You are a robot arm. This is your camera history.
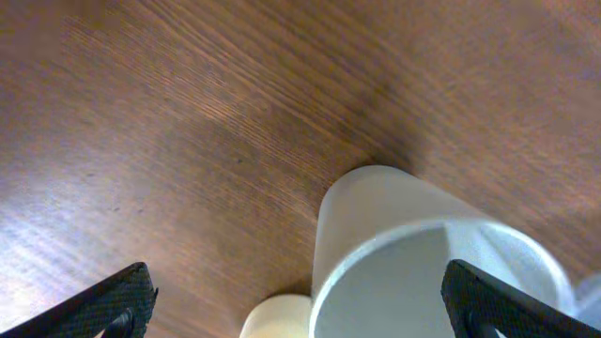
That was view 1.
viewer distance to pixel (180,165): 0.165 m
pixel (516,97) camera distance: 0.157 m
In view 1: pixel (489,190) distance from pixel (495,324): 0.119 m
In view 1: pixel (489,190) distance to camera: 0.171 m
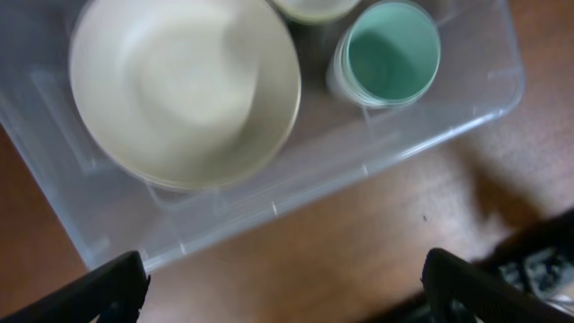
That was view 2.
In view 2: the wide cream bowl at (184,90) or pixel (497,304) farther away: the wide cream bowl at (184,90)
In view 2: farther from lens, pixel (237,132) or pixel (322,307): pixel (322,307)
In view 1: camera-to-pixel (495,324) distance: 0.072 m
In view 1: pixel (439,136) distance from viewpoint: 0.162 m
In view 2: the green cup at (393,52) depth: 0.290 m
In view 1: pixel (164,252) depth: 0.180 m
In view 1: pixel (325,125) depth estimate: 0.160 m
